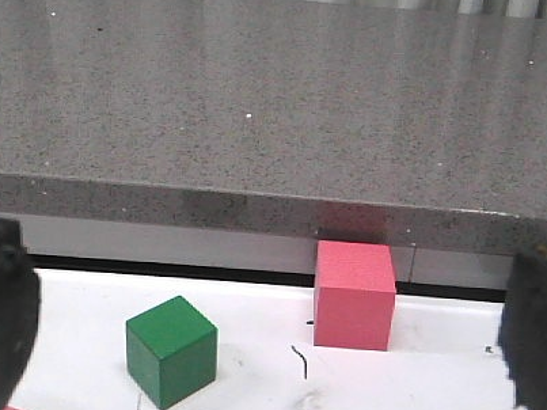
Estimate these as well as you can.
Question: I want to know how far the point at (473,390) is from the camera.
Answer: ~52.1 cm

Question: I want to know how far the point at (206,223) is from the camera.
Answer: ~58.1 cm

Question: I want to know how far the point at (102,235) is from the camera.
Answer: ~60.3 cm

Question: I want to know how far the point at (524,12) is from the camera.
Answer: ~109.5 cm

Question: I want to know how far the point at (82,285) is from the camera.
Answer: ~59.6 cm

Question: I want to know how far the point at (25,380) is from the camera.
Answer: ~50.5 cm

